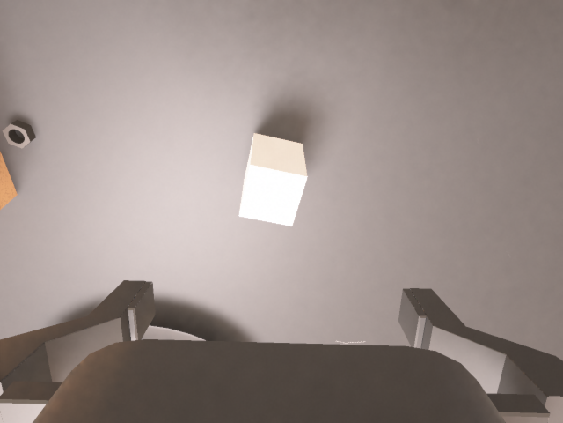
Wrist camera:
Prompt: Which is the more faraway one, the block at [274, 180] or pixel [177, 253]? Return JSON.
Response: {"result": "pixel [177, 253]"}

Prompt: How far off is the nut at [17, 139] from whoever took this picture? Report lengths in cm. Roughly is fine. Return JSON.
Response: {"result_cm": 22}

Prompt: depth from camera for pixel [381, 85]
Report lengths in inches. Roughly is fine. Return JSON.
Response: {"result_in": 8}

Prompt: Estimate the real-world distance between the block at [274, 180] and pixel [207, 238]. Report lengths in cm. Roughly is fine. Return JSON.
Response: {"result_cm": 9}

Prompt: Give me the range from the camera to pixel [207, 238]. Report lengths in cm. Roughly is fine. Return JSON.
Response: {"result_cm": 27}

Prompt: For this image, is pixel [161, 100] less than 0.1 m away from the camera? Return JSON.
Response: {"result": false}

